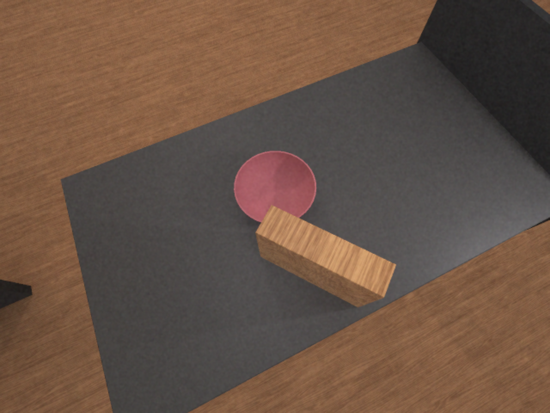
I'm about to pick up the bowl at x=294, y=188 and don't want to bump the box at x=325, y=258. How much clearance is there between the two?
0.005 m.
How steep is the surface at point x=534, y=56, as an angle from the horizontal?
90 deg.
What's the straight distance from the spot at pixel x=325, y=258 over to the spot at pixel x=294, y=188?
0.235 m.
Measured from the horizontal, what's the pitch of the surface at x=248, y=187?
37 deg.
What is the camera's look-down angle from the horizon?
67 deg.
